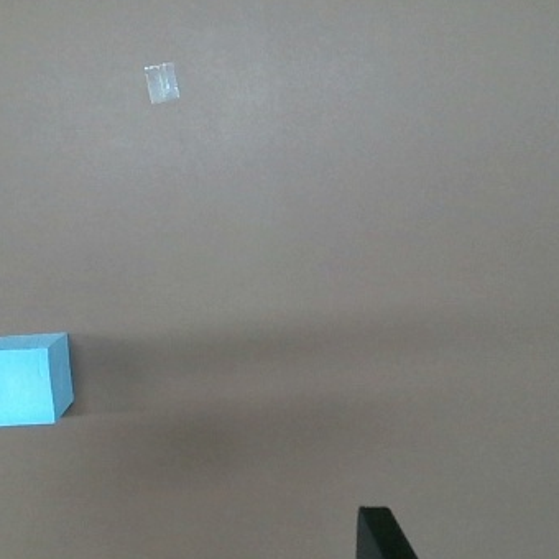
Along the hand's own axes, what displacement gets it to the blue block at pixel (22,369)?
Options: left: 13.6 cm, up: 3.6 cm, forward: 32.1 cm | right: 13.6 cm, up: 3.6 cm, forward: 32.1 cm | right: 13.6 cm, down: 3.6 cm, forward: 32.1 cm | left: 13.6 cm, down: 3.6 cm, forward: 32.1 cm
left: 13.6 cm, down: 3.6 cm, forward: 32.1 cm
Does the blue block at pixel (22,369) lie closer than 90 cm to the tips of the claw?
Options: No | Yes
Yes
